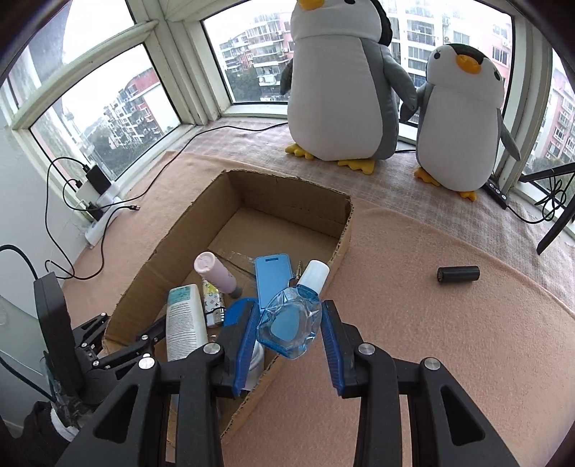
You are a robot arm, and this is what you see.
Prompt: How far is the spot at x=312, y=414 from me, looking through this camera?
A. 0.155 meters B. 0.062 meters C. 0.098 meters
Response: A

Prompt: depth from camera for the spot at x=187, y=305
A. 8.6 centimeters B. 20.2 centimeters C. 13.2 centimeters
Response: B

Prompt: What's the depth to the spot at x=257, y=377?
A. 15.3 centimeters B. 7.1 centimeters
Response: A

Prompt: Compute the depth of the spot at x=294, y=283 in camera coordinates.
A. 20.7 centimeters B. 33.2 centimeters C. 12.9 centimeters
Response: A

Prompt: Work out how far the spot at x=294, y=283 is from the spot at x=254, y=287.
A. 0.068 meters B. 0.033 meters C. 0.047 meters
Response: C

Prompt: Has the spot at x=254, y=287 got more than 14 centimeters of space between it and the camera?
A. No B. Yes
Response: B

